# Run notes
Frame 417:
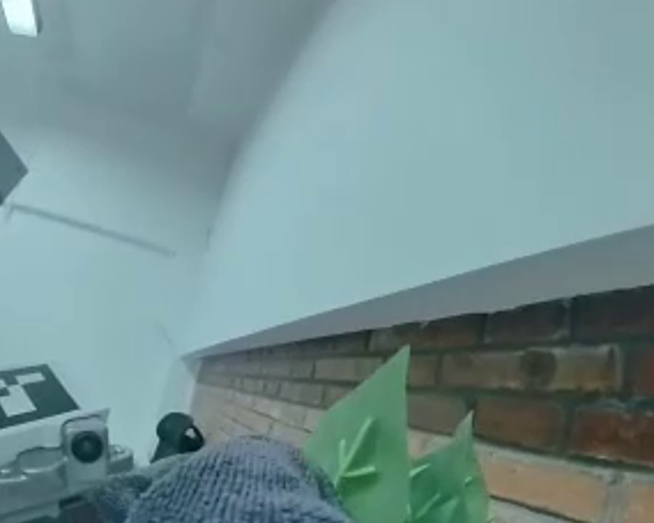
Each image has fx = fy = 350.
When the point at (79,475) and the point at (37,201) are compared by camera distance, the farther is the point at (37,201).
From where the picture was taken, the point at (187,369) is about two hundred seventeen centimetres away.
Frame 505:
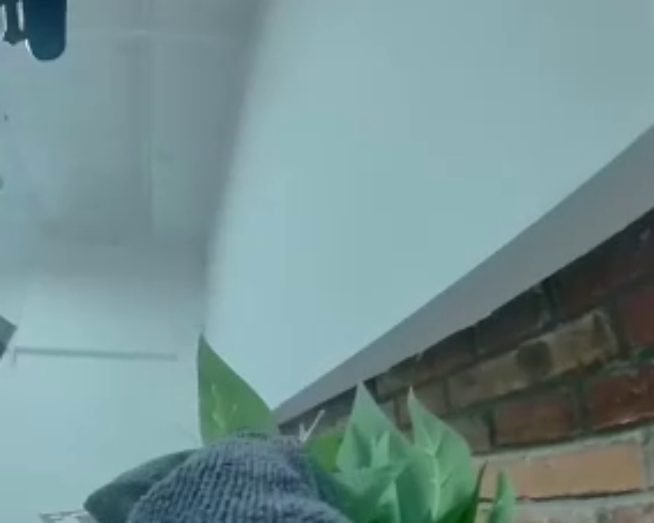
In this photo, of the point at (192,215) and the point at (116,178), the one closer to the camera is the point at (116,178).
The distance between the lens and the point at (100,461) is one hundred seventy-two centimetres.
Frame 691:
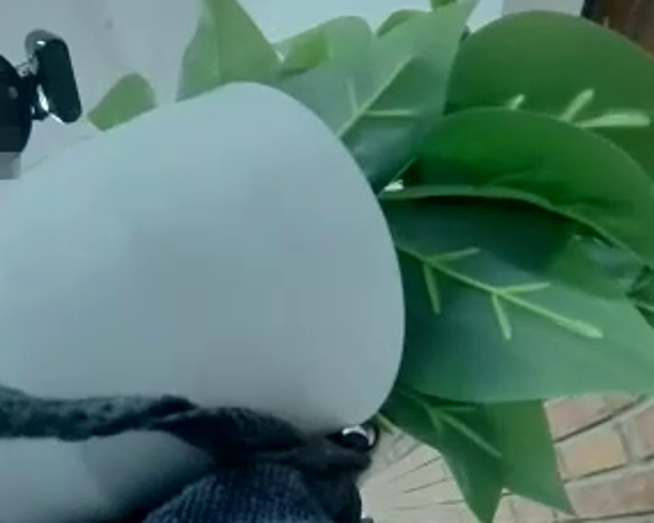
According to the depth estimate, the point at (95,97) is one hundred sixty-two centimetres from the camera.
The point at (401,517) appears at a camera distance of one hundred nine centimetres.
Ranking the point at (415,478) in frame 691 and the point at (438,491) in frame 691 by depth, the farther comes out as the point at (415,478) in frame 691.
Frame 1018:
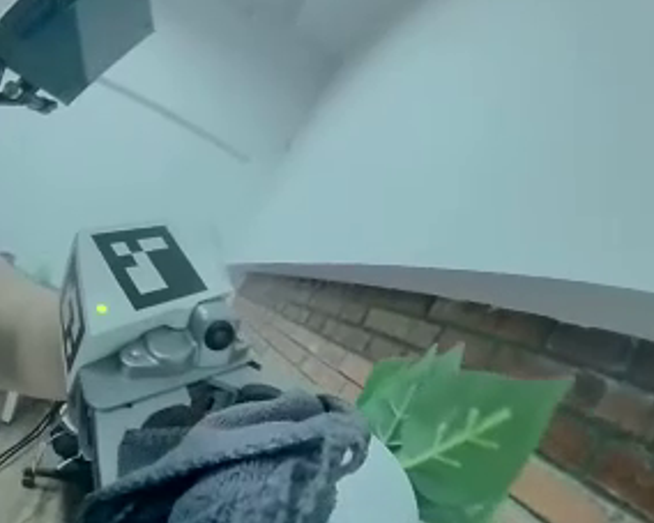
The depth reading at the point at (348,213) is ninety-five centimetres.
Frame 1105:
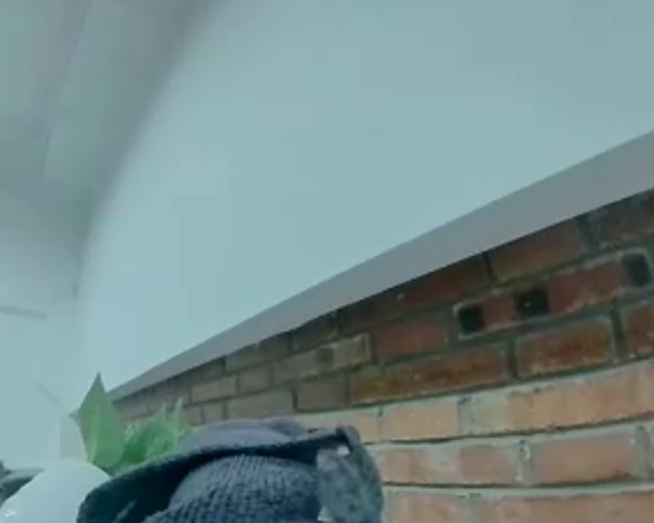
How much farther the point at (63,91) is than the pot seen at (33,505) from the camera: one hundred fifty-six centimetres.
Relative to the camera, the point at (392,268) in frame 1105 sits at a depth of forty-four centimetres.
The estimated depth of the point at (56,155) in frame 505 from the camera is one hundred ninety-five centimetres.
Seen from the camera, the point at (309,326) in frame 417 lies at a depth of sixty-seven centimetres.
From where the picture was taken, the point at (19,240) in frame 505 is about two hundred thirty-three centimetres away.
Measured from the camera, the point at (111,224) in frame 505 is two hundred fifty-eight centimetres away.
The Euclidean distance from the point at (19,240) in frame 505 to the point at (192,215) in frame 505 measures one hundred fifty-nine centimetres.
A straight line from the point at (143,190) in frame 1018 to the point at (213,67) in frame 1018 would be one hundred two centimetres long.
